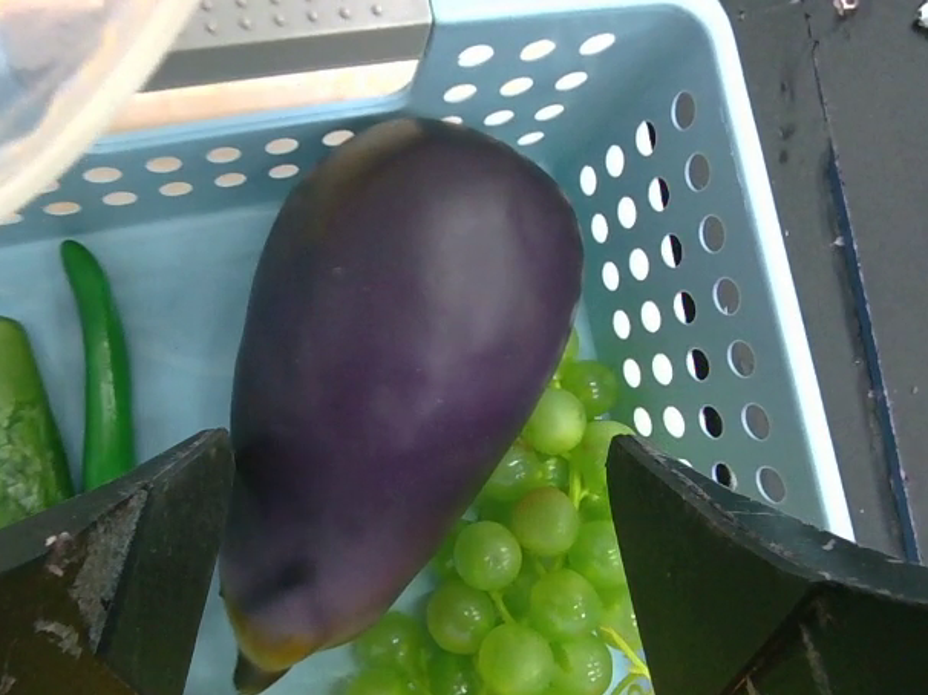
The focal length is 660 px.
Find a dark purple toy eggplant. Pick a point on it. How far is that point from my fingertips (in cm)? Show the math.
Where the fingertips would meet: at (415, 453), depth ≈ 14.9 cm
Dark purple toy eggplant: at (415, 291), depth ≈ 13.1 cm
Ahead = object depth − fingertip depth = 13.1 − 14.9 = -1.8 cm
Right of the fingertips ≈ 0.0 cm
Down from the fingertips ≈ -3.4 cm
Straight-line distance = √(ahead² + right² + down²) = √((-1.8)² + 0.0² + (-3.4)²) = 3.8 cm
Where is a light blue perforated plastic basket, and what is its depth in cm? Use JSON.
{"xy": [601, 80], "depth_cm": 16.6}
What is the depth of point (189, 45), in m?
0.125
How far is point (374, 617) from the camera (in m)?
0.146
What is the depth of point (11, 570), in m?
0.073
